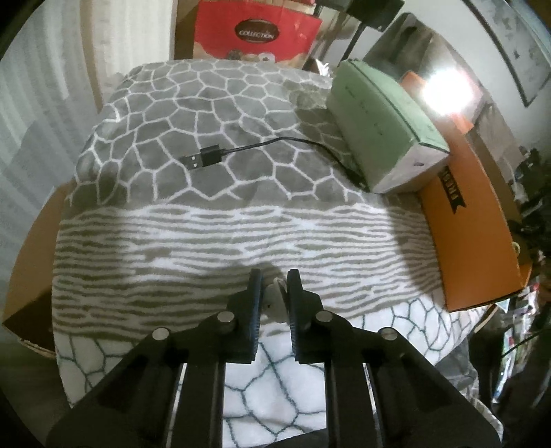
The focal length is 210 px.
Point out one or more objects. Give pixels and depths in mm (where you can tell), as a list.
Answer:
- green box [382,128]: 148 mm
- black USB cable [220,155]

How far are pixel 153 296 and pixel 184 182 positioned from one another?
0.271 ft

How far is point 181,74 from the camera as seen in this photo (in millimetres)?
198

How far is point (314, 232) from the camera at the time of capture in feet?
0.51

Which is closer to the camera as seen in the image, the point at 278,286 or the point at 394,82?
the point at 278,286

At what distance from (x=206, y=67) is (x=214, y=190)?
0.637 feet

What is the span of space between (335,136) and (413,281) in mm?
167

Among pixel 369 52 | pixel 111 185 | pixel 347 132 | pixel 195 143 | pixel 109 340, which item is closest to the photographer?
pixel 109 340

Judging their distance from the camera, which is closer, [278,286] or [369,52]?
[278,286]

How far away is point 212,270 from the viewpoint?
0.13 meters

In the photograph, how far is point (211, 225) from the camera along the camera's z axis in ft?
0.45

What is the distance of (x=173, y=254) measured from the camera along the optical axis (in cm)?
12.3

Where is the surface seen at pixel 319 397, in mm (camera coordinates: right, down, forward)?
(31, 116, 104)

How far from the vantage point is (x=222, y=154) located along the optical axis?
16.2cm

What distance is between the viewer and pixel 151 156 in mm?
146

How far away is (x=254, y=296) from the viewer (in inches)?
3.64

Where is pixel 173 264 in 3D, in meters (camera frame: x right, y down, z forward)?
(-0.063, 0.026, 0.121)

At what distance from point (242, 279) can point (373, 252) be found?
4.26 inches
